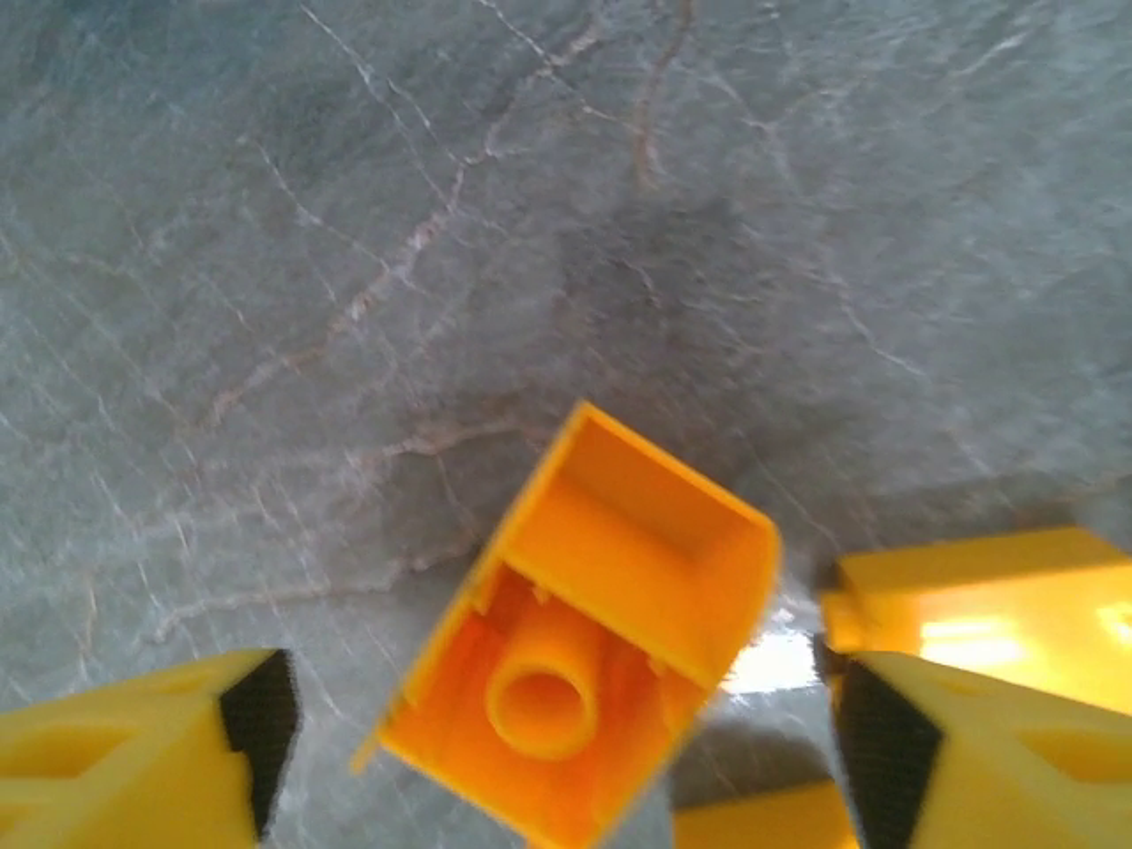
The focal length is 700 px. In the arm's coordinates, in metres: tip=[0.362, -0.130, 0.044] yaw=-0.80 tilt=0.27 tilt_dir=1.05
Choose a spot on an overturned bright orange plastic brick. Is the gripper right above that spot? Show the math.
Overturned bright orange plastic brick: at (593, 646)
Where the gripper would land: (566, 683)
Gap right in the image ≈ 0.003 m
Gap up in the image ≈ 0.006 m
Image right, in the arm's axes = (cos(yaw), sin(yaw)) = (cos(-0.80), sin(-0.80)) = (0.697, -0.717)
Image up, in the arm's axes = (-sin(yaw), cos(yaw)) = (0.717, 0.697)
Move = gap right · image right + gap up · image up = 0.003 · (0.697, -0.717) + 0.006 · (0.717, 0.697) = (0.006, 0.002) m
Target = tip + move = (0.362, -0.130) + (0.006, 0.002) = (0.368, -0.128) m
Distance to move = √(0.006² + 0.002²) = 0.006 m
Lined up (within 0.02 m)? 0.006 < 0.02, so yes
